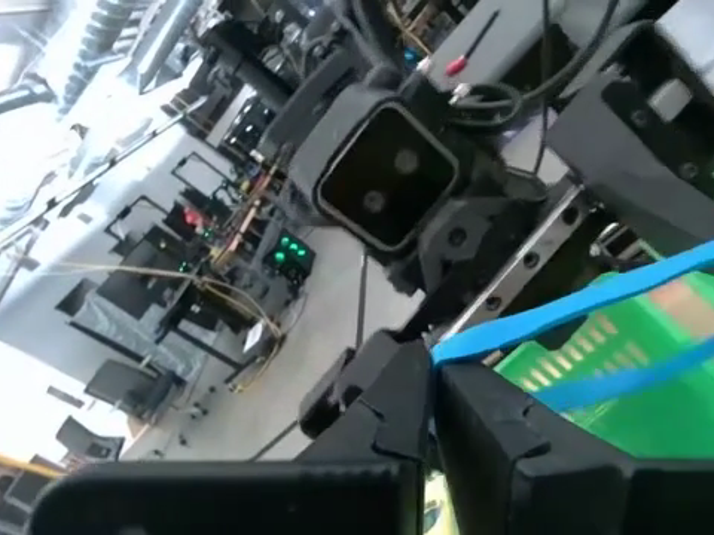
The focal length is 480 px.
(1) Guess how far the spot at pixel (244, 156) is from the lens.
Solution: 18.3 feet
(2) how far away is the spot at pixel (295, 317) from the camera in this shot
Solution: 14.6 feet
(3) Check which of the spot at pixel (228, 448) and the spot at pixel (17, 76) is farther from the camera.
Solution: the spot at pixel (17, 76)
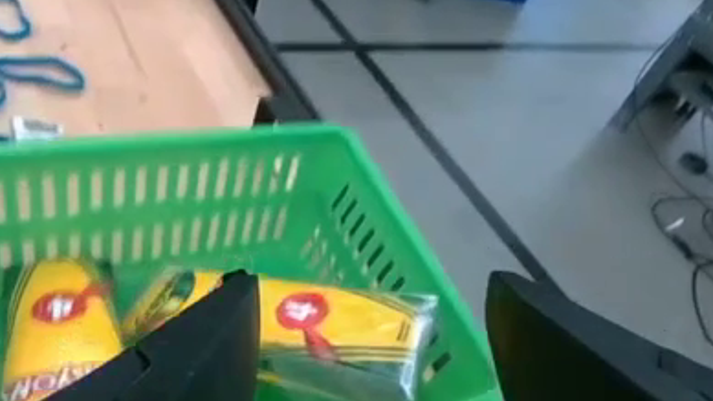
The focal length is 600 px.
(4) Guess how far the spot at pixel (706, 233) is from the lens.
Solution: 7.7 feet
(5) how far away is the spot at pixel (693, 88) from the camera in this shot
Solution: 9.0 feet
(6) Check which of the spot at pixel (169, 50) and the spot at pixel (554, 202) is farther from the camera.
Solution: the spot at pixel (554, 202)
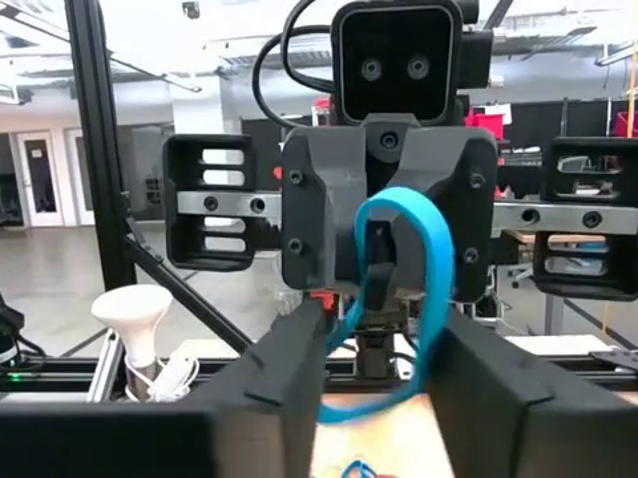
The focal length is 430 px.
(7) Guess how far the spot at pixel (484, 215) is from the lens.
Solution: 0.5 feet
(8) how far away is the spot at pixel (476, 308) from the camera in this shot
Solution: 7.3 feet
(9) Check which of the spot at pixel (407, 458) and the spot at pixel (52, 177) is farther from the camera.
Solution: the spot at pixel (52, 177)
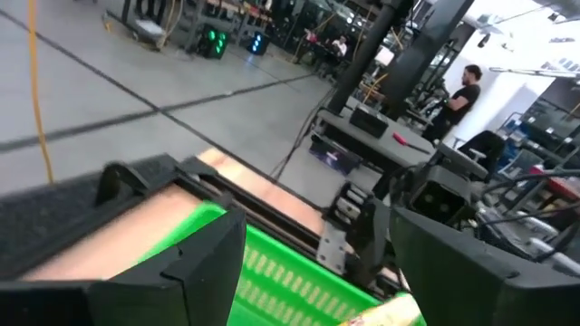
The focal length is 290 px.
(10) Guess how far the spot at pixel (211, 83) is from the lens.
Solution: 11.9 feet
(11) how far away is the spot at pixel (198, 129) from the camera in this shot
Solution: 8.2 feet
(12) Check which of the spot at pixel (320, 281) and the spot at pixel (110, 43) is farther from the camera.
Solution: the spot at pixel (110, 43)
